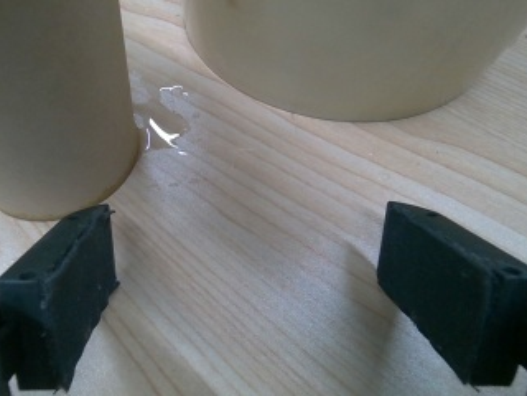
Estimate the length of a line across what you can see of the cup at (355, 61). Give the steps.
Real span ≈ 10.3 cm
Opposite edges: (203, 61), (494, 61)
Apparent span = 494 − 203 = 291 px
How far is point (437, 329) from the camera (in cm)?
6.8
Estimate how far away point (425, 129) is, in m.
0.129
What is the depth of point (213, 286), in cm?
10.2
